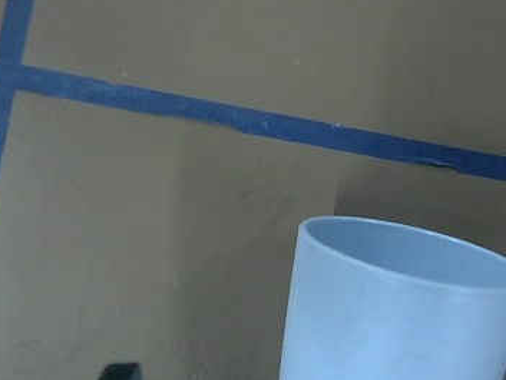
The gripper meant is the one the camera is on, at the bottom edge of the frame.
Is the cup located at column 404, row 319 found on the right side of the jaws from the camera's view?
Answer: yes
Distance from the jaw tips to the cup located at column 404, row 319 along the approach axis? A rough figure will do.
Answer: ~0.04 metres
